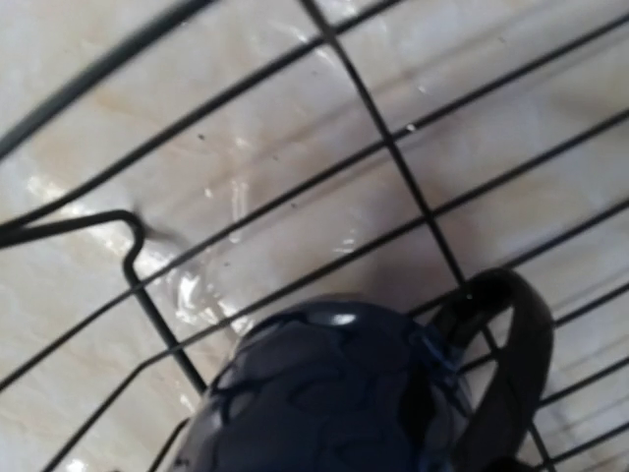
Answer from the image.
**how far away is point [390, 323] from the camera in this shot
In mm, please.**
133

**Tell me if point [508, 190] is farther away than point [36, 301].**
no

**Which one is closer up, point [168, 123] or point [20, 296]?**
point [168, 123]

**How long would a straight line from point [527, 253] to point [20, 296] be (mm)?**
210

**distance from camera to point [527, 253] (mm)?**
170

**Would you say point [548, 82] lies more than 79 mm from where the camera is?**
yes

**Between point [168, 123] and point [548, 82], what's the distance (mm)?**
134

